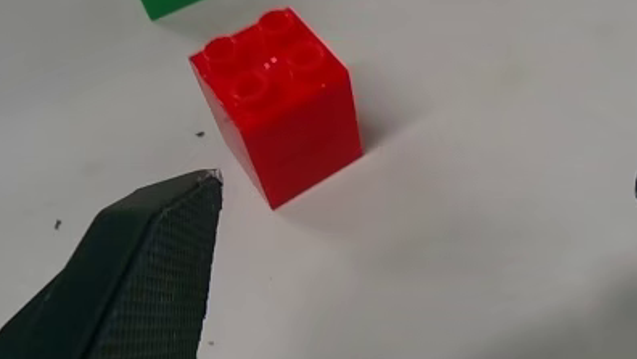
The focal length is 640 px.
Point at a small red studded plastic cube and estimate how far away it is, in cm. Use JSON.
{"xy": [275, 87], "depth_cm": 15.1}
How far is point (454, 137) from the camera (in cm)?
17.6
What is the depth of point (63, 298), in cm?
6.3
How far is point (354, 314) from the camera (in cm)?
14.4
